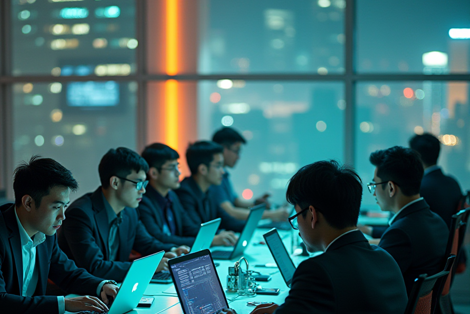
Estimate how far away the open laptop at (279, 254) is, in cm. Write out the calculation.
Opposite edges: (264, 233), (290, 286)
True size ≈ 31.0 cm
Size in pixels = √((290 − 264)² + (286 − 233)²) = 59 px
Focal length ≈ 610 px
Depth = focal length × true size / size in pixels = 610 × 31.0 / 59 = 320.5 cm
